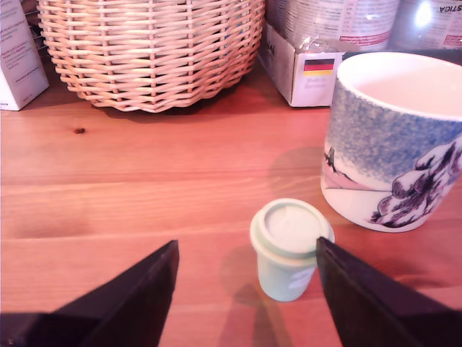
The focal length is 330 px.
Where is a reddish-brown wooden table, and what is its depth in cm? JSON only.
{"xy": [144, 188], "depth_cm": 22.6}
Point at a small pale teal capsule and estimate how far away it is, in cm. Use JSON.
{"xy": [289, 249], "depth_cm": 13.0}
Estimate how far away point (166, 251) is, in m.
0.119
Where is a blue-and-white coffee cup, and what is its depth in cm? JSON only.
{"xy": [393, 144], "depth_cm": 15.9}
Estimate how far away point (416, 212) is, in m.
0.183
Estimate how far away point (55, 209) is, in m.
0.209
